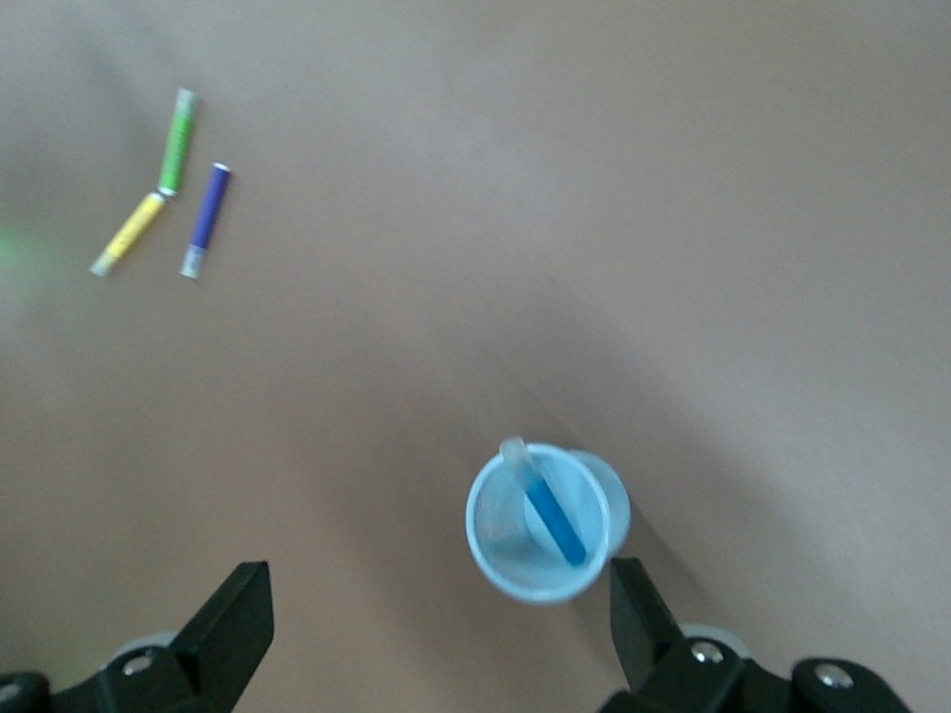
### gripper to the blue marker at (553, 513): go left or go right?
right

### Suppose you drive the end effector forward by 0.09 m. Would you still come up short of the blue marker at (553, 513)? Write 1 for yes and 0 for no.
1

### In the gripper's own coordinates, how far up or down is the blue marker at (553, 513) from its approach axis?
0.063 m down

